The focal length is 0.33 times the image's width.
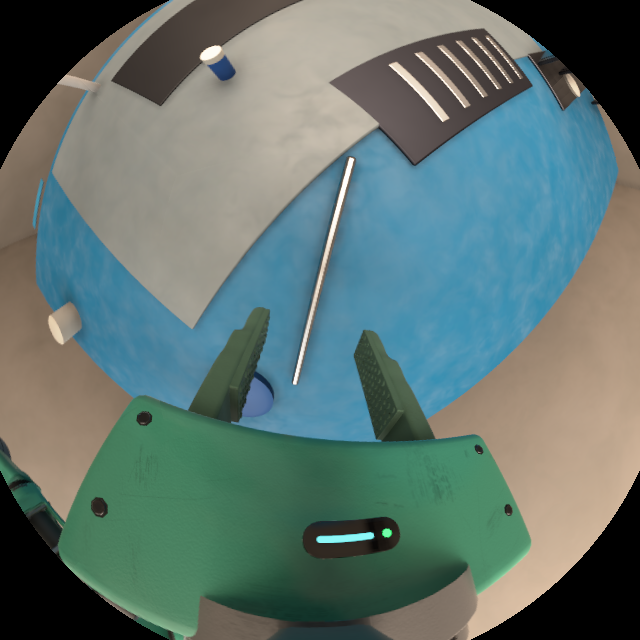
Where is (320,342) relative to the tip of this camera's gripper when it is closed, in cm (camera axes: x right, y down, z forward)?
(0.5, 2.2, 11.7)

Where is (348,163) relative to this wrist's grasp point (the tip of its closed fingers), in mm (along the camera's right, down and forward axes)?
(30, -148, 10)

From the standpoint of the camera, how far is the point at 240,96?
0.386 ft

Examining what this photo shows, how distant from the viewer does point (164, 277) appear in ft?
0.685

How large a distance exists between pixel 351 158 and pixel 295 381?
0.877 feet

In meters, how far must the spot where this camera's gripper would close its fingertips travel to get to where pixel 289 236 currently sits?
0.109

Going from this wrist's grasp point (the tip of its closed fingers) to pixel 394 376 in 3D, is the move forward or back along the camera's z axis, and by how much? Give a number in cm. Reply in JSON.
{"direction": "back", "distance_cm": 5.0}

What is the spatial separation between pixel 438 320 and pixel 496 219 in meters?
0.161

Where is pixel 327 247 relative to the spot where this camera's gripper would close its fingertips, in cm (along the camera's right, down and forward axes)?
(1.1, -7.5, 4.9)

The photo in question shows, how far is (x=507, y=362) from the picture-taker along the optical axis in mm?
634

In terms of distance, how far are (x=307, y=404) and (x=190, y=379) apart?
0.198 m

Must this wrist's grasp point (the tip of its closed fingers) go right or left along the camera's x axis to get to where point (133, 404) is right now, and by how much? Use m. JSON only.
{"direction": "left", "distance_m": 0.041}

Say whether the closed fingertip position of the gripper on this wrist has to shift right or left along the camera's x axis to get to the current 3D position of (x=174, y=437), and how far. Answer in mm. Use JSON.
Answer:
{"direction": "left", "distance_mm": 27}

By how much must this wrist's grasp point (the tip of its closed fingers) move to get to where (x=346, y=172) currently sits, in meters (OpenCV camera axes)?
(0.028, -0.140, 0.015)

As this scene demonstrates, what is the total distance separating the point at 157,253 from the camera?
194 millimetres

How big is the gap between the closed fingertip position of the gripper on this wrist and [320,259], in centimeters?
8.7

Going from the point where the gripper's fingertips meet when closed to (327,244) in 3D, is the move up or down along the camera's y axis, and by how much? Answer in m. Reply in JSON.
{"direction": "up", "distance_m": 0.078}

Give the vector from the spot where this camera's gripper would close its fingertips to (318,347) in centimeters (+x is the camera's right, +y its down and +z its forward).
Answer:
(0.2, 2.9, 12.1)

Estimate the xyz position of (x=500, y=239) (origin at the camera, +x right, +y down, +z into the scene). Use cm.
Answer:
(24.0, -10.7, 19.7)

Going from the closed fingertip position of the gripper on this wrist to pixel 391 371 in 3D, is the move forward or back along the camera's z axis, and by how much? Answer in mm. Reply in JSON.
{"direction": "back", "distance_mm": 47}
